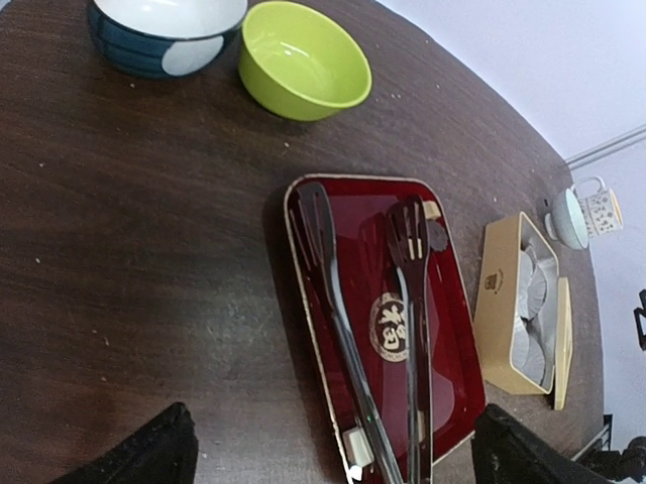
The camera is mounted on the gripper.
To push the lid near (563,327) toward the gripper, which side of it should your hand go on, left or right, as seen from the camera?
Right.

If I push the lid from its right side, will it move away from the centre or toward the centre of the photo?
Toward the centre.

